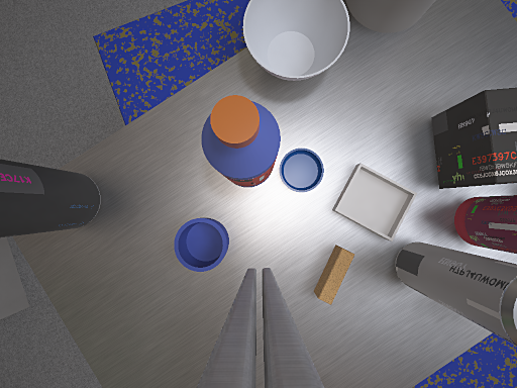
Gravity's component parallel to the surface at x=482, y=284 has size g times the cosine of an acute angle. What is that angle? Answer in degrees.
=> 0
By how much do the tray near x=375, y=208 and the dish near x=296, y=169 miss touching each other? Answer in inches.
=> 1
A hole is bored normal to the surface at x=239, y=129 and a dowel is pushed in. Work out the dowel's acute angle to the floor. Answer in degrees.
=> 90
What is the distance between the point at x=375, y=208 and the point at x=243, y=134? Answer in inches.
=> 8
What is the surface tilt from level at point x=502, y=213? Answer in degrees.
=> 90
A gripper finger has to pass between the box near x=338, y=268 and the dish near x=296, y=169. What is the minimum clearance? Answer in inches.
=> 3
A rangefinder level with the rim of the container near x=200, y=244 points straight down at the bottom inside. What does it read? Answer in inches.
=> 1
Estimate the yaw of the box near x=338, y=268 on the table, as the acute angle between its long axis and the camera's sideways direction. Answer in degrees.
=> 64
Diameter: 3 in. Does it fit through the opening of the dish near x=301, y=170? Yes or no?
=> no
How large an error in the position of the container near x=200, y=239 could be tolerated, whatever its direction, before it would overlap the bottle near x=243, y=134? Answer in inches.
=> 2
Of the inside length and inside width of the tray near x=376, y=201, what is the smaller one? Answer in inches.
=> 2
